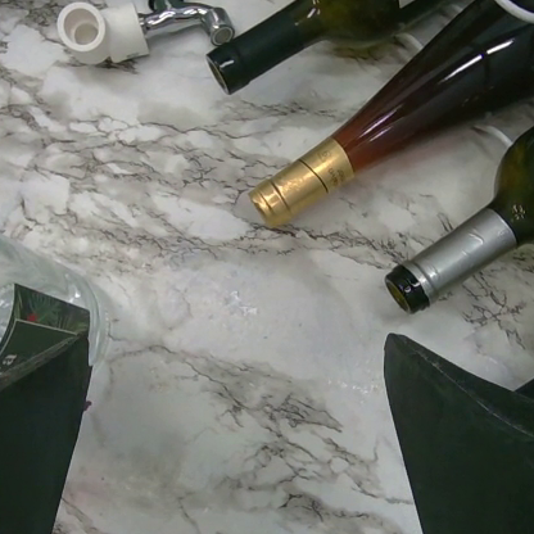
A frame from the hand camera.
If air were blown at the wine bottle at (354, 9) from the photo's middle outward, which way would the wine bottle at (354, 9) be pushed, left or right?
Right.
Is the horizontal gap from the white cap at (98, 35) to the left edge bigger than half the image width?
No.
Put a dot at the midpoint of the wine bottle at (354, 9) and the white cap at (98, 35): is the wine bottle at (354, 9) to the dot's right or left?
Right.
